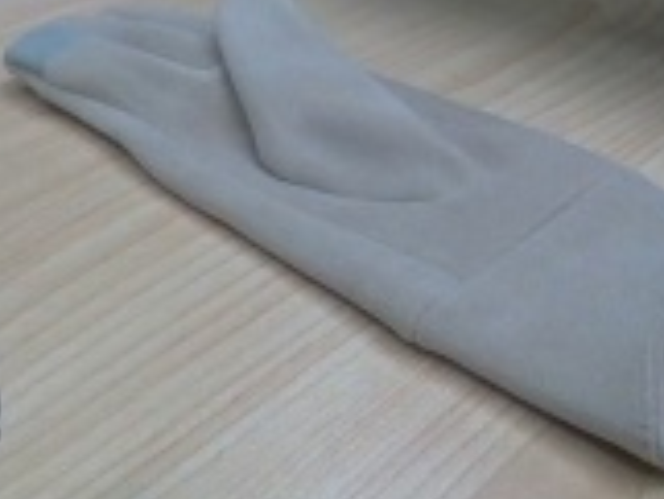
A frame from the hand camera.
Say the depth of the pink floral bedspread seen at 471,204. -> Can't see any pink floral bedspread.
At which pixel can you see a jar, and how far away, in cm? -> No jar in view.
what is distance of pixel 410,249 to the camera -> 22.0 centimetres.
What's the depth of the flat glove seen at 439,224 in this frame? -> 22.8 centimetres.
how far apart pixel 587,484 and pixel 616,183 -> 10.6 centimetres.
